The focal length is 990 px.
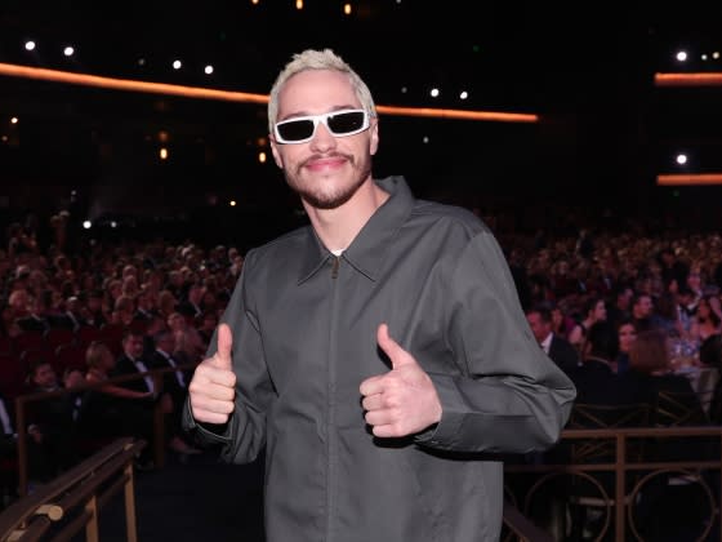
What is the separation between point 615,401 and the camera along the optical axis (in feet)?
18.6

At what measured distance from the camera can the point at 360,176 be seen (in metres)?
1.84

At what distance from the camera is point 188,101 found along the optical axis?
26.7 meters

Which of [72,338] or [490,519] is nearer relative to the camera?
[490,519]

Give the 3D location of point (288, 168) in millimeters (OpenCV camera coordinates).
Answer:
(-138, -194, 1882)

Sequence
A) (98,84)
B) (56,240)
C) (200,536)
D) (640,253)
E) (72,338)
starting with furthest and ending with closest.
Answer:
1. (98,84)
2. (56,240)
3. (640,253)
4. (72,338)
5. (200,536)

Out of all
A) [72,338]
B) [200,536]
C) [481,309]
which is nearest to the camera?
[481,309]

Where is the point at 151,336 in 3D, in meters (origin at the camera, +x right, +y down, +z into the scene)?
(-2.07, 0.64, 9.80)

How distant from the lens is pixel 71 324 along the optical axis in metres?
11.0

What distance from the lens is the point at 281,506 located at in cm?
180

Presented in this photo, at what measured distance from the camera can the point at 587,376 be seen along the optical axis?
576 cm

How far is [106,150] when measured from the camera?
25308mm

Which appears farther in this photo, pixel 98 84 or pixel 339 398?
pixel 98 84

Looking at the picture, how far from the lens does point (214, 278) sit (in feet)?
44.8

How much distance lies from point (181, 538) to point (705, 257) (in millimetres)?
11444

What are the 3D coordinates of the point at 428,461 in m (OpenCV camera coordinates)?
(0.12, 0.33, 1.73)

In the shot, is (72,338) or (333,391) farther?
(72,338)

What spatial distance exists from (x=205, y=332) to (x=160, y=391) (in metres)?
1.98

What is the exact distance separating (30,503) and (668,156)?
29.6 metres

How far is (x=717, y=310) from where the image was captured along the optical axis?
29.6 feet

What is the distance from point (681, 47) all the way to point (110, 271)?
20.1 meters

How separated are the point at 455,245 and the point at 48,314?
9.98 metres

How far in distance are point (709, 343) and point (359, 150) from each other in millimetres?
6501
